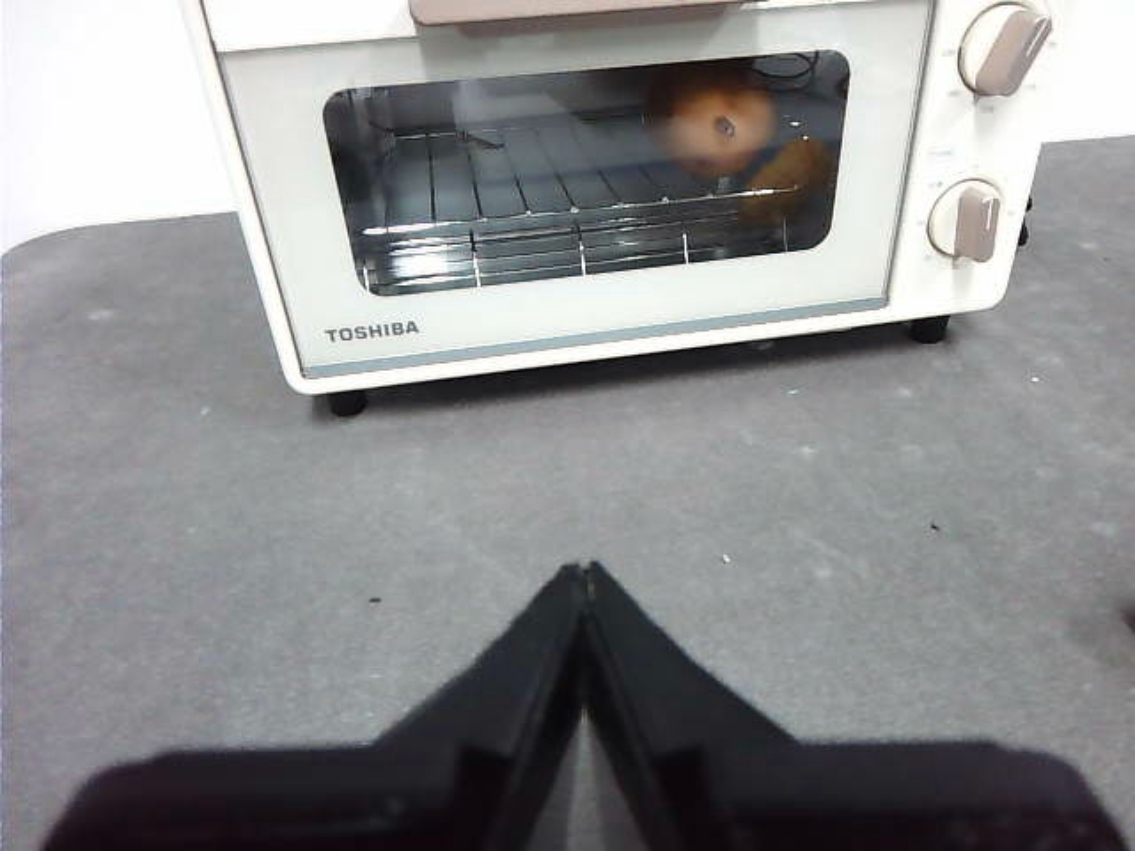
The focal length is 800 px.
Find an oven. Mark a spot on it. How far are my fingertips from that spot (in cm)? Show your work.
Where the fingertips would meet: pixel (587, 620), depth: about 12.3 cm
Oven: pixel (545, 226), depth: about 35.7 cm
Forward = object depth - fingertip depth = 35.7 - 12.3 = 23.4 cm
Right of the fingertips: about -1.7 cm
Down from the fingertips: about -11.9 cm
Distance = sqrt(forward^2 + right^2 + down^2) = sqrt(23.4^2 + (-1.7)^2 + (-11.9)^2) = 26.3 cm
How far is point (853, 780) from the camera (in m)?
0.054
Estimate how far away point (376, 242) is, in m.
0.348
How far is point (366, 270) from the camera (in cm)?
35.4
